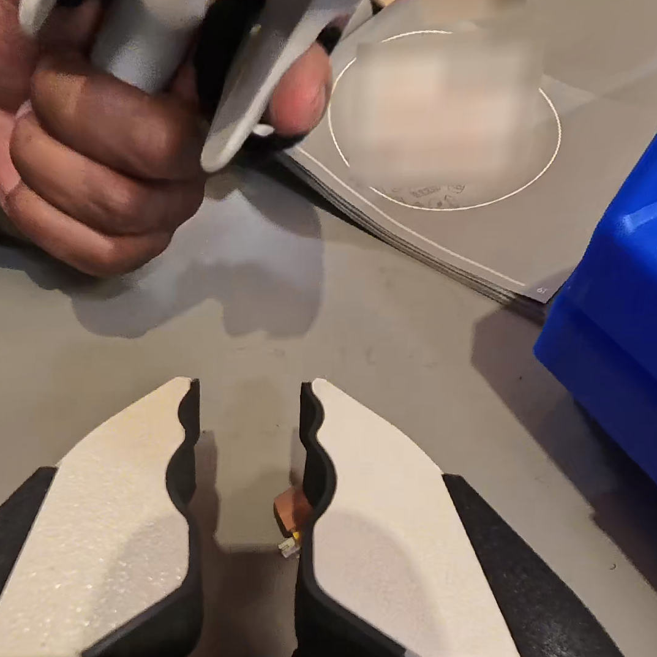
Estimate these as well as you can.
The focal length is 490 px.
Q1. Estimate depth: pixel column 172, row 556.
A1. Roughly 6.8 centimeters.

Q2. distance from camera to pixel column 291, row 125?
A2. Roughly 12.6 centimeters.

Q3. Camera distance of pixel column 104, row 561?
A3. Roughly 6.5 centimeters.

